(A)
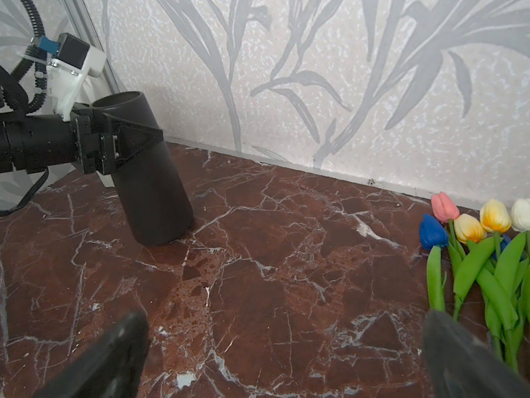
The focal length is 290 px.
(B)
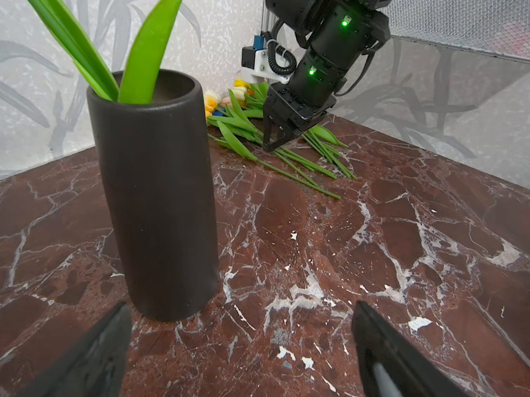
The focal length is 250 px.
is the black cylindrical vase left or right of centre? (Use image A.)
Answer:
left
